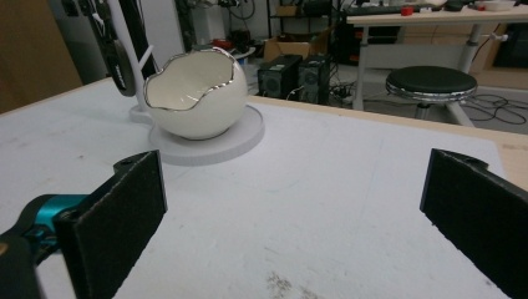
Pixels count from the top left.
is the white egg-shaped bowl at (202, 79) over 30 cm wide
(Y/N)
N

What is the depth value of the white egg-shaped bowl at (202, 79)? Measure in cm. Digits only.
39.7

